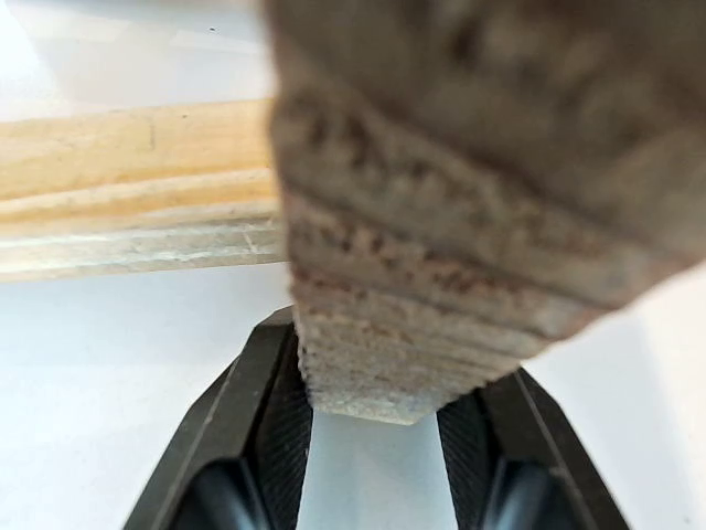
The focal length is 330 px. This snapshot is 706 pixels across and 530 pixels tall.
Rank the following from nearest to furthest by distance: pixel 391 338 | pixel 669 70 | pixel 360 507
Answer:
pixel 669 70 → pixel 391 338 → pixel 360 507

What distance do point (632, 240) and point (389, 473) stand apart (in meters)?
0.076

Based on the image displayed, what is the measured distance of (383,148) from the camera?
0.035 m

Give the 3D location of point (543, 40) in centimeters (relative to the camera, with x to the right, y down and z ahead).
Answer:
(1.6, -2.2, 3.0)

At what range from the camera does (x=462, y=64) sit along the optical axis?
0.103ft

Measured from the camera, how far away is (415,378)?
65 millimetres

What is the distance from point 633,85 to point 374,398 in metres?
0.066

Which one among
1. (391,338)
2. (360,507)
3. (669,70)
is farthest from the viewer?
(360,507)

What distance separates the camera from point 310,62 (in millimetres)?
31

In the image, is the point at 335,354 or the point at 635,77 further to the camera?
the point at 335,354

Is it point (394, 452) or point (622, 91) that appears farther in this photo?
point (394, 452)

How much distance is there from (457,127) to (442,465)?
8.3 cm

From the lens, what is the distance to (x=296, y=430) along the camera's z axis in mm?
68

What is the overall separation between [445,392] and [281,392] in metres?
0.032

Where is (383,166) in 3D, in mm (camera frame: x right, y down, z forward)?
(2, -13, 35)

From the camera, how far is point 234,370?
62 mm

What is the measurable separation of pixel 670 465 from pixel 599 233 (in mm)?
96

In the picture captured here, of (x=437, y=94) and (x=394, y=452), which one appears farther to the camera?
(x=394, y=452)

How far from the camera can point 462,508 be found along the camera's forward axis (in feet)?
0.216

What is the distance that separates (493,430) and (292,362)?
39mm

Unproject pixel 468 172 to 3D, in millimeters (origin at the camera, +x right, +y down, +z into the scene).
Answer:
(11, -12, 36)

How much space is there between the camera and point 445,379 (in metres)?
0.064

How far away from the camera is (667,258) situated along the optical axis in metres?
0.040
